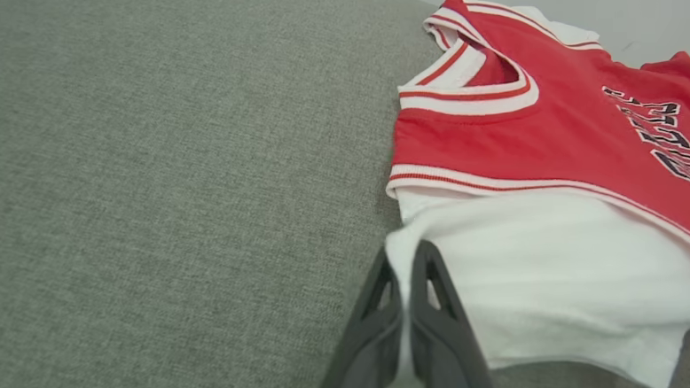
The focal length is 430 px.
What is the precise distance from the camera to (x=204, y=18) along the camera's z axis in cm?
26.9

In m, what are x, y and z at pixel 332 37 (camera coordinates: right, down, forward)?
(-0.008, -0.098, 0.282)

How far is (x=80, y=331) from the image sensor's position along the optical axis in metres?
0.14

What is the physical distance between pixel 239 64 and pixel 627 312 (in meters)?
0.21

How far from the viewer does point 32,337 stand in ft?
0.44

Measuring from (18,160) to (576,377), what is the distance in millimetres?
228

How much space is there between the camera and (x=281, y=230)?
0.556 feet

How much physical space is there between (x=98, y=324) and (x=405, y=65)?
215mm

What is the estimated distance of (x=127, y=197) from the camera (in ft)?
0.55

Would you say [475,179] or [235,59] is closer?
[475,179]

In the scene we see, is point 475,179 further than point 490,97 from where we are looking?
No

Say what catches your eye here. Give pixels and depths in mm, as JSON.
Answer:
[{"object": "grey cushion", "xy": [53, 216], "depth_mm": 159}]

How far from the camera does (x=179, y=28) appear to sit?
25.5cm

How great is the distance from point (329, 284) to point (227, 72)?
0.13m

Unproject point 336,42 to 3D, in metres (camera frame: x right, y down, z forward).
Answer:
(-0.005, -0.093, 0.278)

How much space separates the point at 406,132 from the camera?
0.21m

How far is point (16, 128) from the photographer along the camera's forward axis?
18.2 centimetres

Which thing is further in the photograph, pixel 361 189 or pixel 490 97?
pixel 490 97
